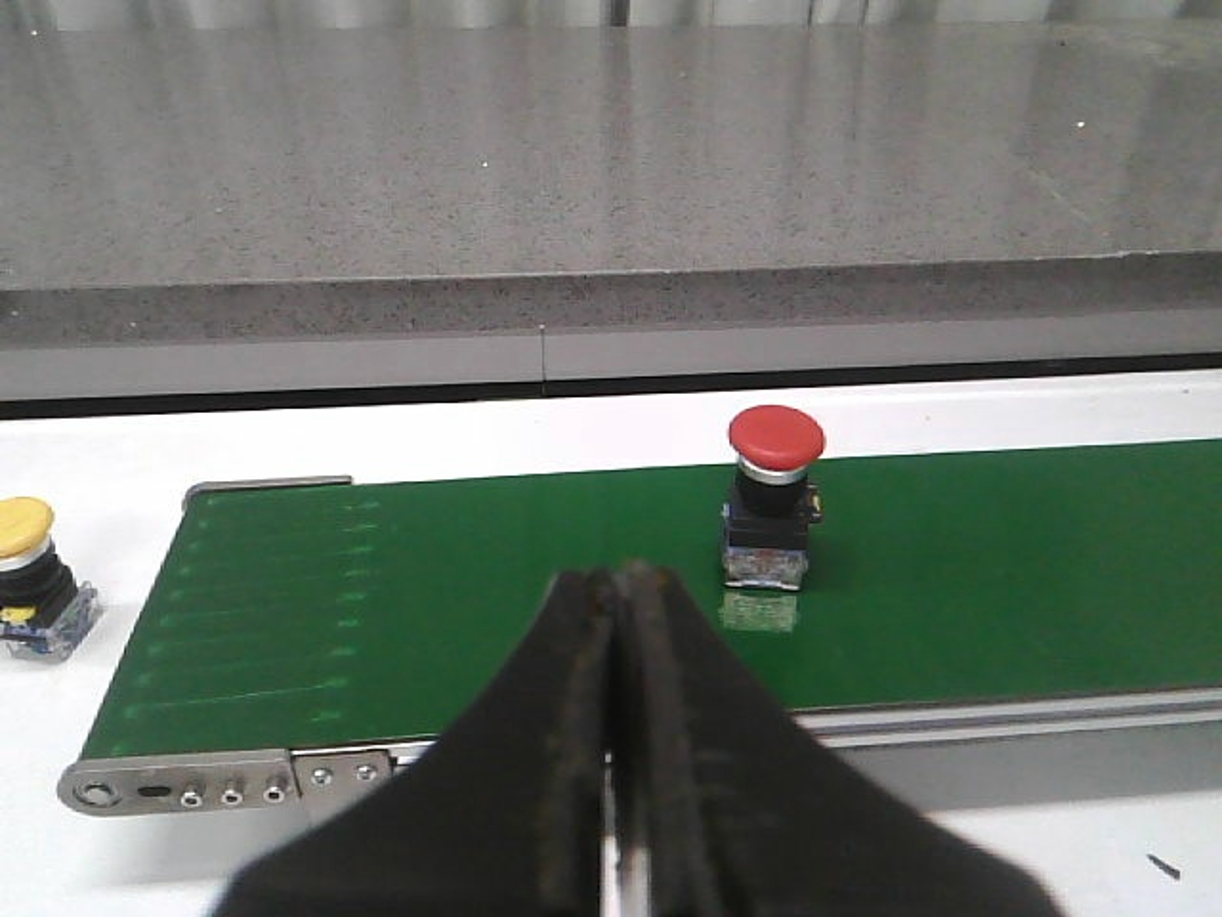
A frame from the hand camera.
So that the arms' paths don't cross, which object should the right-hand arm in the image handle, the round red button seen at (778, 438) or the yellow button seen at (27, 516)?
the round red button
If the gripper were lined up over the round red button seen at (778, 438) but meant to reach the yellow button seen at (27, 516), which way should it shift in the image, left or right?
left
